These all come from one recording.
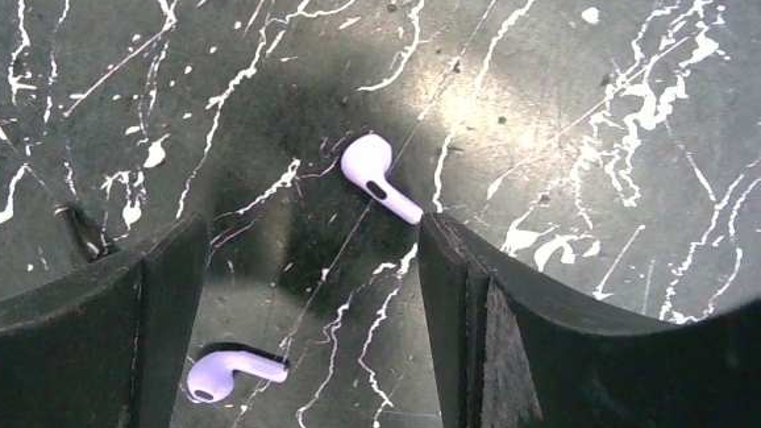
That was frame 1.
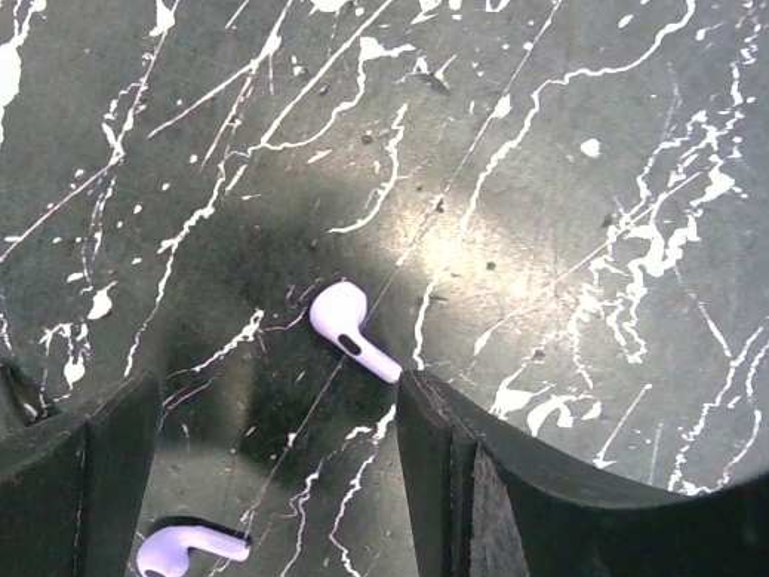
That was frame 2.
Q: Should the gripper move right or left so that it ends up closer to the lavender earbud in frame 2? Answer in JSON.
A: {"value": "left"}
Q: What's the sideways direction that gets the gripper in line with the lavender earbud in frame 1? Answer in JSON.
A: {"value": "left"}
